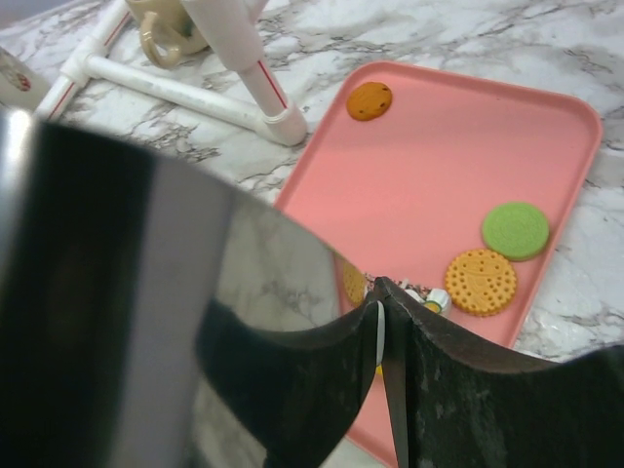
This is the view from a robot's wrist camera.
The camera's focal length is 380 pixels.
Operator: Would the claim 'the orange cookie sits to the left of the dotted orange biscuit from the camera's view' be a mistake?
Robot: No
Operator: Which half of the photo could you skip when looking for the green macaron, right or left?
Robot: Left
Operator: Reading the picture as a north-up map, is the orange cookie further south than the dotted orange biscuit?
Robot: No
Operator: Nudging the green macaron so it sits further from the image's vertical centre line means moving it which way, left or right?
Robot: Right
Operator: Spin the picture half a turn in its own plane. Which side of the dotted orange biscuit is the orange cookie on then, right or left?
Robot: Right
